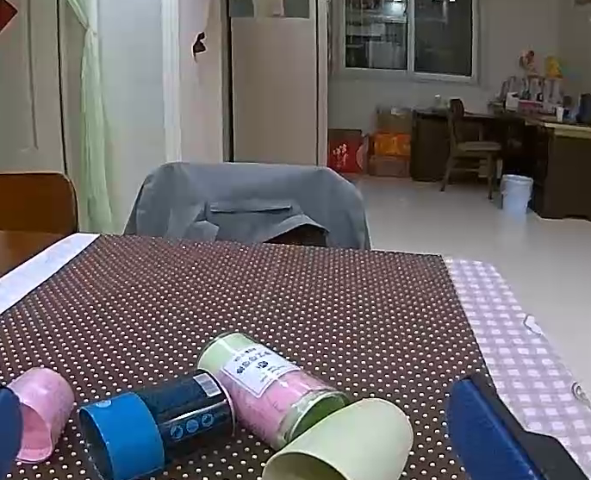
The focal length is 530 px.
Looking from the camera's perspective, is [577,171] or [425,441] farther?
[577,171]

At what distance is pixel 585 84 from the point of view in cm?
403.3

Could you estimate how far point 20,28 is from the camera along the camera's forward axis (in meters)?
2.15

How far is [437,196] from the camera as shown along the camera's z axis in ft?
13.71

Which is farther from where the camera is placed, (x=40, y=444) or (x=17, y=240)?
(x=17, y=240)

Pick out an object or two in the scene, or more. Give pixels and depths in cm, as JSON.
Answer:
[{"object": "blue canister", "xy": [158, 422], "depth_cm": 36.4}, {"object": "pink-and-green bottle", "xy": [270, 396], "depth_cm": 40.3}]

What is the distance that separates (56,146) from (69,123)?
129 millimetres

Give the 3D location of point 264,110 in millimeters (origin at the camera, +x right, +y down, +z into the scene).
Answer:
(-221, -977, 3951)

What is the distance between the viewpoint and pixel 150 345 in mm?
577

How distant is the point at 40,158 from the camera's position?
238.5 centimetres

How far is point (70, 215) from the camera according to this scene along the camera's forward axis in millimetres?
1067

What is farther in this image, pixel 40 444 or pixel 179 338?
pixel 179 338

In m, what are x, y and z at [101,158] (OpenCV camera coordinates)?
(-0.931, -0.394, 2.430)

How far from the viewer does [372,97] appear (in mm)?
4997

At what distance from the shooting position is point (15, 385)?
1.263 feet

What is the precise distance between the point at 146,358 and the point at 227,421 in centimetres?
18.1

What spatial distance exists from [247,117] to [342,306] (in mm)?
3471

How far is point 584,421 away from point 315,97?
364.6cm
